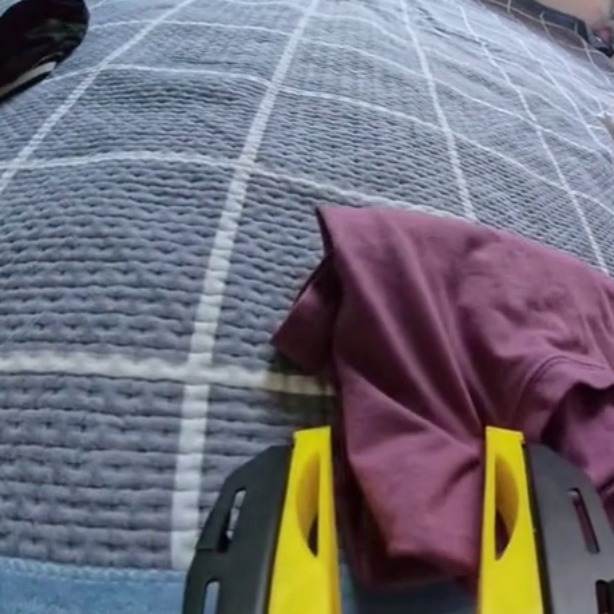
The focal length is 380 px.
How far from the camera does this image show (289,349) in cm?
18.5

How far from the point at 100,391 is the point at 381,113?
1.168ft

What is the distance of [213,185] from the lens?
26.0 centimetres

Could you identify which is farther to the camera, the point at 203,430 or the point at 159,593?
the point at 203,430

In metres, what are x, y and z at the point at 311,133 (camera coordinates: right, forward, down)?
(-0.003, 0.325, -0.152)

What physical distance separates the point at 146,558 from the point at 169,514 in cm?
2.1

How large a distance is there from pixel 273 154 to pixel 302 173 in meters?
0.030

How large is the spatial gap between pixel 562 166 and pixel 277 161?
1.323 feet

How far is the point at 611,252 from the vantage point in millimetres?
355

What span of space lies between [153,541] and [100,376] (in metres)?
0.080

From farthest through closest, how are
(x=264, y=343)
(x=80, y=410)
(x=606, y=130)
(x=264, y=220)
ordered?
(x=606, y=130), (x=264, y=220), (x=264, y=343), (x=80, y=410)

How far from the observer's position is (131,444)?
0.154 metres

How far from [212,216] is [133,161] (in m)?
0.086

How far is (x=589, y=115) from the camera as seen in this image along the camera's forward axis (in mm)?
640

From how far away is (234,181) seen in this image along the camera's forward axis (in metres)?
0.267

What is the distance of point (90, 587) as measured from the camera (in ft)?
0.374

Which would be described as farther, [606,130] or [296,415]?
[606,130]

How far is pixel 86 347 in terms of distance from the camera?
0.585 ft

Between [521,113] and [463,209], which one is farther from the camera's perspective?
[521,113]

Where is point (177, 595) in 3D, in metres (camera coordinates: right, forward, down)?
(-0.060, 0.118, 0.106)

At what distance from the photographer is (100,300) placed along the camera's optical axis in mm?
195

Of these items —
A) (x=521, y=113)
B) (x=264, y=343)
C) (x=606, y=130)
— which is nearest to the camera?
(x=264, y=343)

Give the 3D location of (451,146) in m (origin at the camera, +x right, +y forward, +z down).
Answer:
(0.138, 0.372, -0.177)
